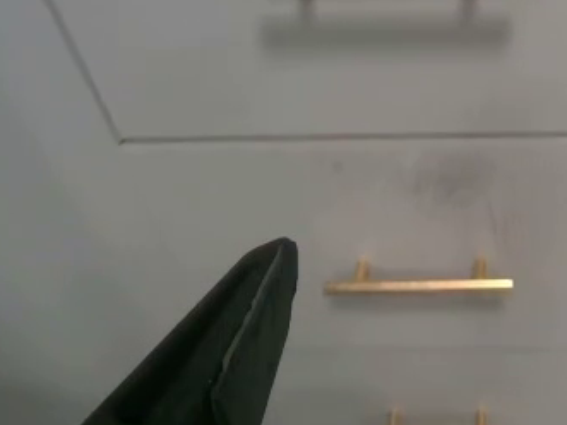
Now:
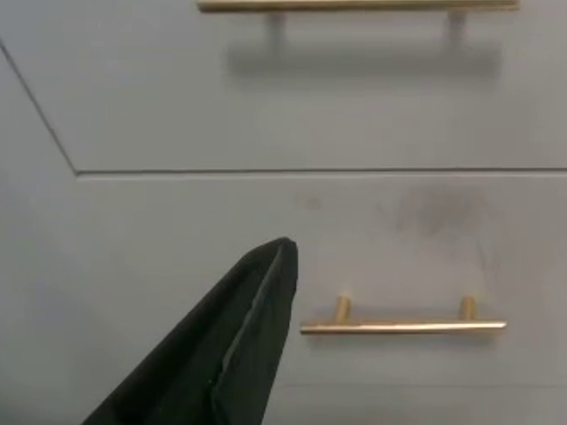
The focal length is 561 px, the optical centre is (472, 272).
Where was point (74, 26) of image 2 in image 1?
[126, 0]
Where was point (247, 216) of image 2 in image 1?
[275, 181]
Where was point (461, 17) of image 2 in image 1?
out of view
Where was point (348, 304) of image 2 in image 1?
[367, 267]
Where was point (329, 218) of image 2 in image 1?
[351, 182]
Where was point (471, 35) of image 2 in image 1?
[484, 6]
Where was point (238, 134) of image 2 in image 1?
[270, 101]
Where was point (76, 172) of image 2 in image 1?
[119, 140]
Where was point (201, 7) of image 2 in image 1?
out of view
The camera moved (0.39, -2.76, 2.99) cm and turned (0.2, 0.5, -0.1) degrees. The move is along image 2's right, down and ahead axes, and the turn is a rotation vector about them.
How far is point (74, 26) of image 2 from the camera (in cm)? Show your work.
Match in image 1: (126, 0)
Lens distortion: too large to triangulate
Estimated depth ~ 27.7 cm
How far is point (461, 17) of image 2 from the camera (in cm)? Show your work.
Match in image 1: out of view, so can't triangulate
Estimated depth ~ 27.9 cm
